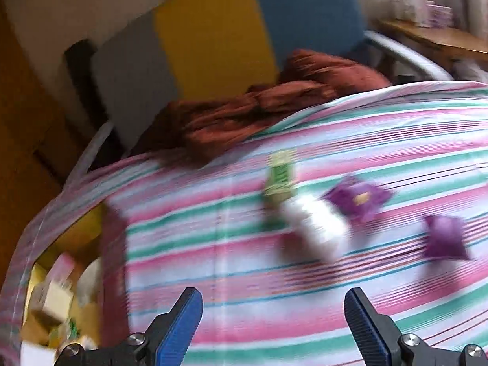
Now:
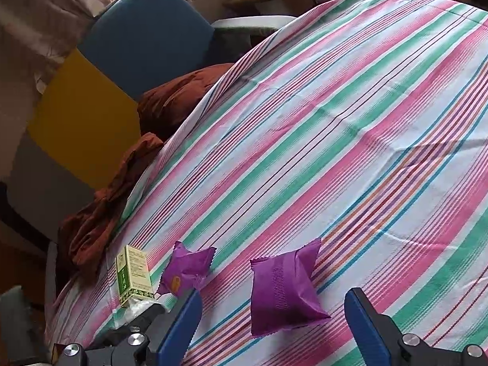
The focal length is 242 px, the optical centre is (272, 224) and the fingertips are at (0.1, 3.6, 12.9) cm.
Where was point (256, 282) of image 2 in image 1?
[437, 225]
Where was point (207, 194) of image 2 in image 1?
[378, 156]
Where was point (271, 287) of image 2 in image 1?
[451, 230]
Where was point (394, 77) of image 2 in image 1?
out of view
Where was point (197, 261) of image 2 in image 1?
[376, 194]
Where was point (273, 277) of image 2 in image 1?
[452, 226]
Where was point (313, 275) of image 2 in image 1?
[461, 237]
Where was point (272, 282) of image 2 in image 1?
[452, 229]
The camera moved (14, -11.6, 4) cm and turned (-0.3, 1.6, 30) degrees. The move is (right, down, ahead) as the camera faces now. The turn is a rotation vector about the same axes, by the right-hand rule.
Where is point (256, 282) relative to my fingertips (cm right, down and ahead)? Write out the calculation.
Same point in image 1: (437, 225)
Lens distortion: too large to triangulate
Depth by eye ≈ 15.2 cm
Right of the camera = (x - centre x) × depth / focal length = (256 - 272) × 15.2 / 242 = -1.0 cm
Down from the camera = (y - centre y) × depth / focal length = (282 - 224) × 15.2 / 242 = 3.6 cm
From the fingertips = (right, down, depth) - fingertips = (-1.0, 3.6, 15.2) - (0.1, 3.6, 12.9) = (-1.1, 0.0, 2.3) cm
Would the fingertips close on that exact spot? no
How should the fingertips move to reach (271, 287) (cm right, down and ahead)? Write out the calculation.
Same point in image 1: (451, 230)
Lens distortion: too large to triangulate
Depth by eye ≈ 14.4 cm
Right of the camera = (x - centre x) × depth / focal length = (271 - 272) × 14.4 / 242 = -0.1 cm
Down from the camera = (y - centre y) × depth / focal length = (287 - 224) × 14.4 / 242 = 3.7 cm
From the fingertips = (right, down, depth) - fingertips = (-0.1, 3.7, 14.4) - (0.1, 3.6, 12.9) = (-0.2, 0.1, 1.5) cm
Would the fingertips close on that exact spot? maybe
